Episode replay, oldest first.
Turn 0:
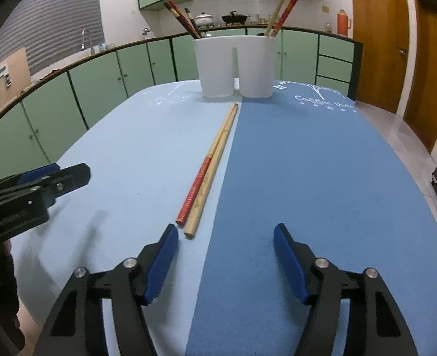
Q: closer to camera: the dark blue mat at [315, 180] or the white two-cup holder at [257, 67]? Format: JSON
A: {"result": "dark blue mat"}
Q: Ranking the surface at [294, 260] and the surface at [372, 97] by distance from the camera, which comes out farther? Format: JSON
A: {"result": "surface at [372, 97]"}
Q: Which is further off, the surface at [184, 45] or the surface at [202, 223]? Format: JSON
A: {"result": "surface at [184, 45]"}
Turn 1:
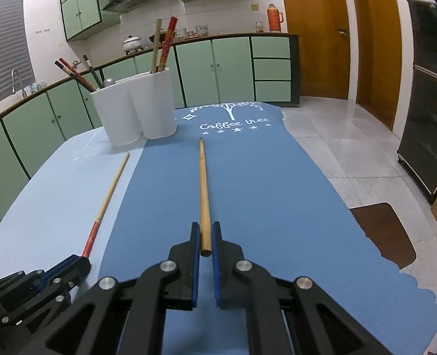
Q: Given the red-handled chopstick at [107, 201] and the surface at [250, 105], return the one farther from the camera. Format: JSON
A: {"result": "surface at [250, 105]"}
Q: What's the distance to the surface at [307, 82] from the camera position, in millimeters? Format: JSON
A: {"result_mm": 2114}
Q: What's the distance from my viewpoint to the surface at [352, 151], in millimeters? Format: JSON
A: {"result_mm": 1136}
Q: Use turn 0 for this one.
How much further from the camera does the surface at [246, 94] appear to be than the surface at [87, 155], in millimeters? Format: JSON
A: {"result_mm": 84}
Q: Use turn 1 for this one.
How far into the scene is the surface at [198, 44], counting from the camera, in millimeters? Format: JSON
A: {"result_mm": 1540}
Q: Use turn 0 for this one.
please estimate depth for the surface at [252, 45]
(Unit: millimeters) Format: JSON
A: {"result_mm": 245}
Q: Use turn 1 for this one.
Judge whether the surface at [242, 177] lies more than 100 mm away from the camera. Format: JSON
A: {"result": true}
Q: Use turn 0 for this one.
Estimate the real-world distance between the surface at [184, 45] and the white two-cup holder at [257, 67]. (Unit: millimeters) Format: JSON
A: {"result_mm": 2049}
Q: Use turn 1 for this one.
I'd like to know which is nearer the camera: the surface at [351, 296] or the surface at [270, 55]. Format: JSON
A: {"result": "surface at [351, 296]"}
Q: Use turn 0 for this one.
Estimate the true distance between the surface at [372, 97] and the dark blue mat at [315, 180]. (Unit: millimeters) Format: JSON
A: {"result_mm": 2678}
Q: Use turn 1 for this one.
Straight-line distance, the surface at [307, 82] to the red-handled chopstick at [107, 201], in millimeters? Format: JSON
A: {"result_mm": 2618}
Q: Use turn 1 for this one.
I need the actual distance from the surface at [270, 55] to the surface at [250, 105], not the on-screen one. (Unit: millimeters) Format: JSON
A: {"result_mm": 1548}
